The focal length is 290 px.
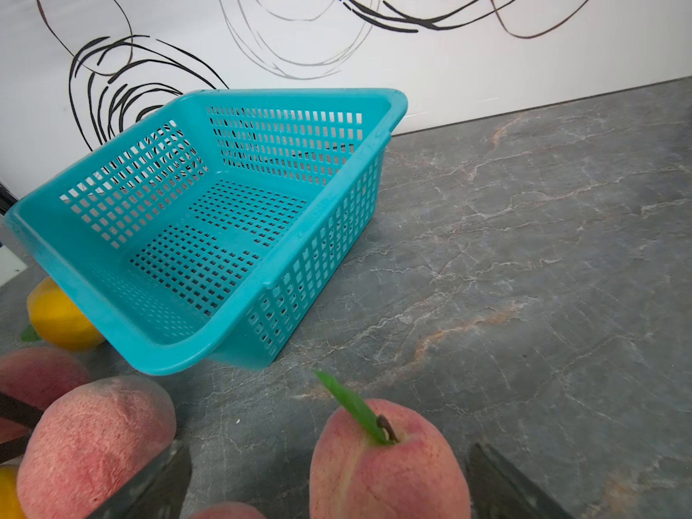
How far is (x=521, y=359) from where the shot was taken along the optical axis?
20.2 centimetres

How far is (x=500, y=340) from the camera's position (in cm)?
21.2

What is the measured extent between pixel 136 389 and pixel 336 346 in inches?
5.48

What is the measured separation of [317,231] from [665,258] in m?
0.255

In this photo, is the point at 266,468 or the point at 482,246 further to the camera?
the point at 482,246

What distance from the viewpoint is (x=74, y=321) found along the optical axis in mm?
246

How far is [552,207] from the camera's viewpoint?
10.87 inches

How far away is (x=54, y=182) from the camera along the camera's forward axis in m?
0.305

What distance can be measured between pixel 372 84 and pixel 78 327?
43.0cm

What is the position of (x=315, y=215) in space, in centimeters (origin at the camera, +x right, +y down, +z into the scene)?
(-1.9, -2.5, 17.2)

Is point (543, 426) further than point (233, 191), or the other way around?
point (233, 191)

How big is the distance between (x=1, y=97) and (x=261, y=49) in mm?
463

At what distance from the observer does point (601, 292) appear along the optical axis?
21.9 centimetres

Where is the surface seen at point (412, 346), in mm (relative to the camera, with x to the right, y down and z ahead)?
(49, 61, 221)

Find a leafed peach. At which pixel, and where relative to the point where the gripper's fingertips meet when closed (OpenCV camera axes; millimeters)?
[390, 475], offset (23, 31, 23)

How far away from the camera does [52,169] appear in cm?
53.4

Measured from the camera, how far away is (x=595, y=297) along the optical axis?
218mm

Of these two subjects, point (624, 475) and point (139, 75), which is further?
point (139, 75)
